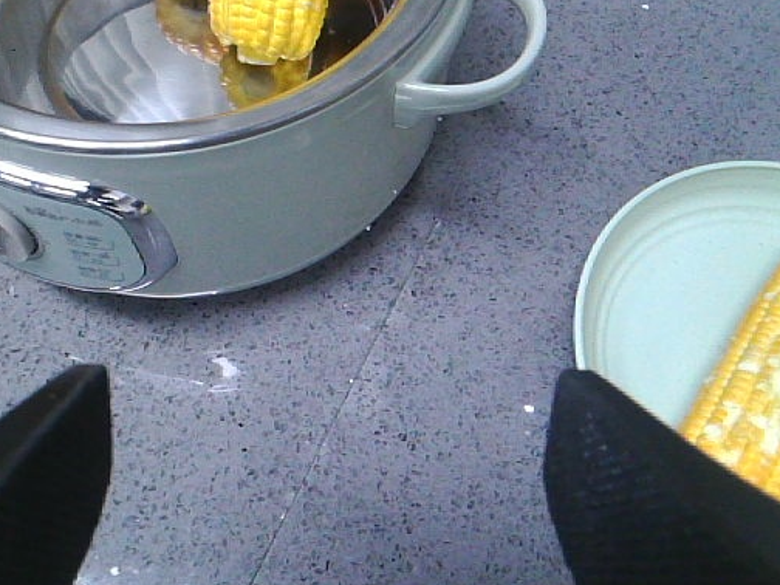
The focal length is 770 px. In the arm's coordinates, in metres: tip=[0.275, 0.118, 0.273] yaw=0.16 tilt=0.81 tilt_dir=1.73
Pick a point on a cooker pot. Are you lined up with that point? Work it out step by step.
Cooker pot: pixel (276, 194)
Where the gripper would land if lowered straight down: (327, 527)
Gap right in the image ≈ -0.021 m
Gap up in the image ≈ 0.103 m
Image right, in the arm's axes = (cos(yaw), sin(yaw)) = (cos(0.16), sin(0.16)) = (0.987, 0.159)
Image up, in the arm's axes = (-sin(yaw), cos(yaw)) = (-0.159, 0.987)
Move = gap right · image right + gap up · image up = -0.021 · (0.987, 0.159) + 0.103 · (-0.159, 0.987) = (-0.037, 0.098) m
Goal = tip + move = (0.275, 0.118) + (-0.037, 0.098) = (0.238, 0.216) m
Distance to move = √((-0.037)² + 0.098²) = 0.105 m
Lined up (within 0.02 m)? 0.105 ≥ 0.02, so no
